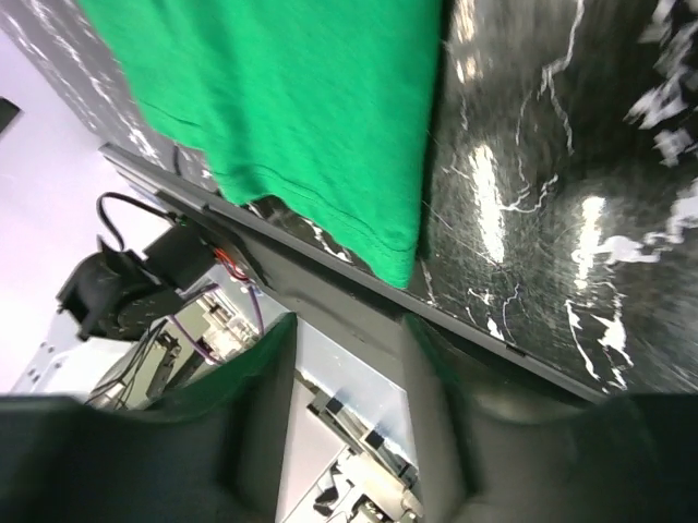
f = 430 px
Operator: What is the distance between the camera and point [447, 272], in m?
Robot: 0.182 meters
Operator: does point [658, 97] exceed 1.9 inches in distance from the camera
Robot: yes
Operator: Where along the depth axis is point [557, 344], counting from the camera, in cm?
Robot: 16.2 centimeters
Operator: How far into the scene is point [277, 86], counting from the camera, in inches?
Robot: 6.2 inches
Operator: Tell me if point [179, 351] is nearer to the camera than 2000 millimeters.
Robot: yes
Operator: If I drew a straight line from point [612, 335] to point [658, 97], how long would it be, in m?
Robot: 0.083 meters
